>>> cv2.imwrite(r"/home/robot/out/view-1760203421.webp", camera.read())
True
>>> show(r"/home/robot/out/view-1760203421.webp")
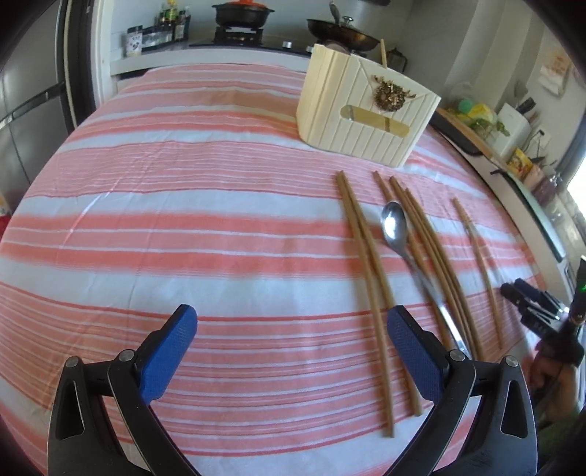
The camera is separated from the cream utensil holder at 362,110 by 21.7 centimetres.
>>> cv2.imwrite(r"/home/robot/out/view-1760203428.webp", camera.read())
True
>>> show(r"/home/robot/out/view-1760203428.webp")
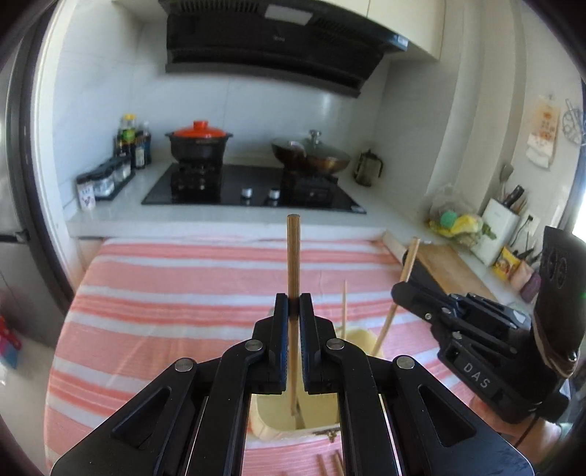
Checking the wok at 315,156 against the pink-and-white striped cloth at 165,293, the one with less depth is the pink-and-white striped cloth.
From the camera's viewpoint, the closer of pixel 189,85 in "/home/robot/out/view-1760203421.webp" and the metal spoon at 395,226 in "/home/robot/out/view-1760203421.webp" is the metal spoon at 395,226 in "/home/robot/out/view-1760203421.webp".
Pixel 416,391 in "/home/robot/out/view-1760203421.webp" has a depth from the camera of 11.3 centimetres.
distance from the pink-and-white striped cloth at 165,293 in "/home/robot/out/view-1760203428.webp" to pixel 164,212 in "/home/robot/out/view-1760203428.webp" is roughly 25.7 centimetres
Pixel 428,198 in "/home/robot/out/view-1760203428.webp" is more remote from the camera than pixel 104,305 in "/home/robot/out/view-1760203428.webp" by 48.3 centimetres.
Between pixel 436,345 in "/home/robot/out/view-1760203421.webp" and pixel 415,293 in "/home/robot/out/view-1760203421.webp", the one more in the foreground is pixel 436,345 in "/home/robot/out/view-1760203421.webp".
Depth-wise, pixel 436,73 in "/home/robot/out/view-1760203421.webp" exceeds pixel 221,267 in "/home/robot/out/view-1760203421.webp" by 50.9 centimetres.
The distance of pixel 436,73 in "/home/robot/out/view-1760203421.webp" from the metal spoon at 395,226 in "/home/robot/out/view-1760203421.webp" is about 106.2 centimetres.
